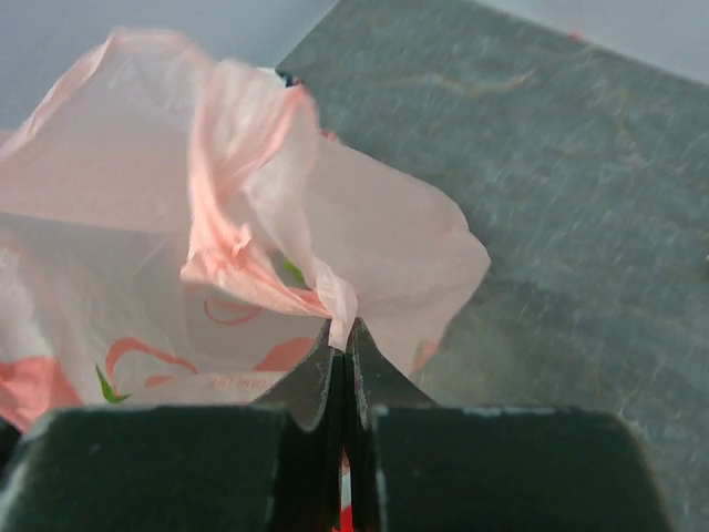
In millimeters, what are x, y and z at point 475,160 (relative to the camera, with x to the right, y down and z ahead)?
(136, -118, 478)

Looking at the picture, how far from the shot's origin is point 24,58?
0.53 meters

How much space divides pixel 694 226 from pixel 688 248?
22 mm

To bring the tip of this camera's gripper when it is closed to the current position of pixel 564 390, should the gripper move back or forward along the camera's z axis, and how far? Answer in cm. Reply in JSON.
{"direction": "forward", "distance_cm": 22.0}

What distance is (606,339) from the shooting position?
0.37 metres

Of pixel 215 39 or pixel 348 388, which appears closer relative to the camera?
pixel 348 388

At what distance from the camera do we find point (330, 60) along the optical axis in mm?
623

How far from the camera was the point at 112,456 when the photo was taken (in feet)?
0.10

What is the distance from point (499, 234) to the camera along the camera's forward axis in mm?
438

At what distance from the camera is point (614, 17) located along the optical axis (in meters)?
0.44

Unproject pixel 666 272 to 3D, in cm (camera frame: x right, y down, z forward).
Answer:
(27.2, 0.4, 37.1)

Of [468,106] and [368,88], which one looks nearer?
[468,106]

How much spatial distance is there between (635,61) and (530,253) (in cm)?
23.8

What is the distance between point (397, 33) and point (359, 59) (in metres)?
0.06

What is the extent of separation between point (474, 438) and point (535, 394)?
1.273ft

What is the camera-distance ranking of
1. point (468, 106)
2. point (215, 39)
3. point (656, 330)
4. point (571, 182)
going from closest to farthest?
point (656, 330), point (571, 182), point (468, 106), point (215, 39)

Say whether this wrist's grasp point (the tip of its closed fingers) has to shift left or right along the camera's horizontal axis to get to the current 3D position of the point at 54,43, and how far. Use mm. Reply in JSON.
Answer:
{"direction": "left", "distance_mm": 373}

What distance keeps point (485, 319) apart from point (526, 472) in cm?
40.2

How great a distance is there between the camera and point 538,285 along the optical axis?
1.334 feet

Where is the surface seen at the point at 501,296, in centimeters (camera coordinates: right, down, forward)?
(14.3, 2.8, 41.7)

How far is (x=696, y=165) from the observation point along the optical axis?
15.41 inches

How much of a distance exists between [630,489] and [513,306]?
1.319 ft

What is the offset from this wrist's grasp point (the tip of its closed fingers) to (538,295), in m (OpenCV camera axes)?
(0.176, 0.006, 0.255)

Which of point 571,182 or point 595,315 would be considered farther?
point 571,182

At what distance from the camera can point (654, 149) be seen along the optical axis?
410 millimetres

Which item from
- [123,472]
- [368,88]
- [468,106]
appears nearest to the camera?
[123,472]

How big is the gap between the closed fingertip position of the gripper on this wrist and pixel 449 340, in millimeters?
292
